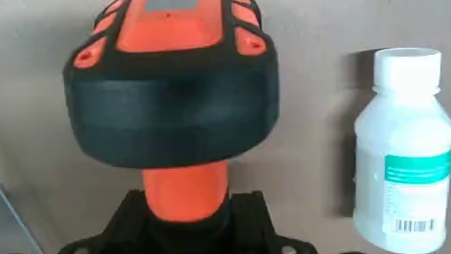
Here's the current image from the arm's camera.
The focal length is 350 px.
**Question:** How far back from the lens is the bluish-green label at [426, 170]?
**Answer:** 16.1 centimetres

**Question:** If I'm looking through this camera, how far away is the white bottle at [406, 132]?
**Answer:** 16.1 centimetres

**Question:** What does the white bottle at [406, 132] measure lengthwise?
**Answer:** 10.3 centimetres

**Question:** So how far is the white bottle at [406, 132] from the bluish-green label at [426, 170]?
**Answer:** 2.0 centimetres

